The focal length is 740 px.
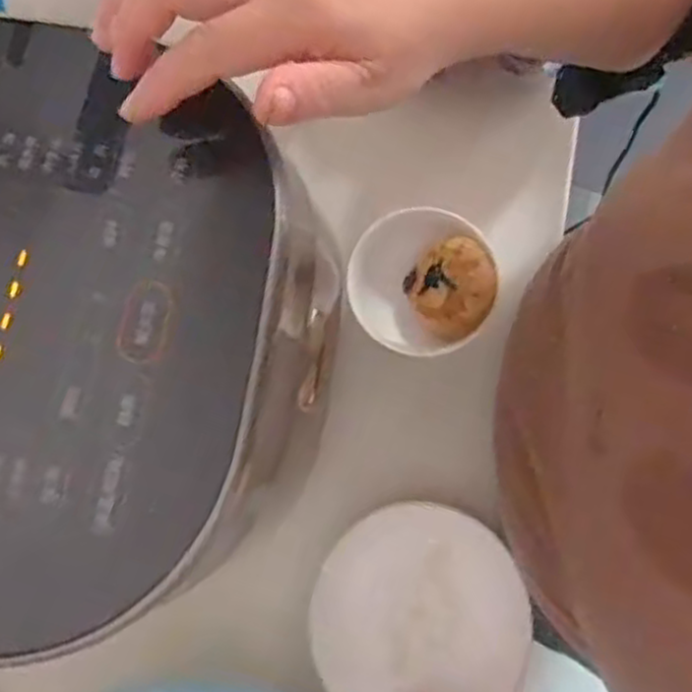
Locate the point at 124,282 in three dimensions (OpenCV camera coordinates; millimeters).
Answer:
(-88, -28, 303)

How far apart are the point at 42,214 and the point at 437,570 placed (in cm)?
33.0

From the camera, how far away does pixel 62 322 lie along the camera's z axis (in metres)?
0.303

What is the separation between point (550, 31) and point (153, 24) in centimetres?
19.5

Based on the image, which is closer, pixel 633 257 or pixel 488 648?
pixel 633 257

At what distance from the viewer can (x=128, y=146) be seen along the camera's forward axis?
303mm

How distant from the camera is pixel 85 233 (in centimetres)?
30.5

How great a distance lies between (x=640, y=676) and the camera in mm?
287

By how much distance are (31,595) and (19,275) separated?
0.117m

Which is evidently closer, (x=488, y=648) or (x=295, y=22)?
(x=295, y=22)

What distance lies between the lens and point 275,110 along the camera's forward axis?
233 mm

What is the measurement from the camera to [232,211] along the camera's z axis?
300mm

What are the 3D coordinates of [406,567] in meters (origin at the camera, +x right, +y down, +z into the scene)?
(0.040, 0.133, 0.502)

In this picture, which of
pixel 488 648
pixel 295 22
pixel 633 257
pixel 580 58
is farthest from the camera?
pixel 488 648

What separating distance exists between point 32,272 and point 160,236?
53 millimetres

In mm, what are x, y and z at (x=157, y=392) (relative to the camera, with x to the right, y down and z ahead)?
(-72, 15, 299)

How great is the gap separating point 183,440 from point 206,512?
1.08 inches

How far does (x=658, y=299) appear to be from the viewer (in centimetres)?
28.0

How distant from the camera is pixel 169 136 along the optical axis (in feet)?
0.982

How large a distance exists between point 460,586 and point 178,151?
1.101 feet

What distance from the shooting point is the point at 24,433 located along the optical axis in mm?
299

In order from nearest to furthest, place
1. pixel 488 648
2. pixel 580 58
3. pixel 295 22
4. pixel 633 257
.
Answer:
pixel 295 22
pixel 633 257
pixel 580 58
pixel 488 648

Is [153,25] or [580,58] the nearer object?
[153,25]
